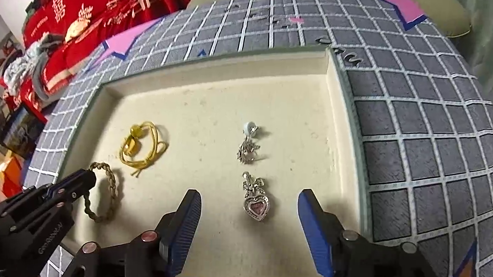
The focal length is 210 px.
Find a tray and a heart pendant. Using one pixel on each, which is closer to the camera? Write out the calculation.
Tray: pixel (247, 269), depth ≈ 12.9 cm
Heart pendant: pixel (257, 205), depth ≈ 15.0 cm
Comparison: 12.9 < 15.0
Closer to the camera: tray
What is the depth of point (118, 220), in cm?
16.5
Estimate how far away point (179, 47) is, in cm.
29.4
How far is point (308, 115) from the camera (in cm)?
18.2
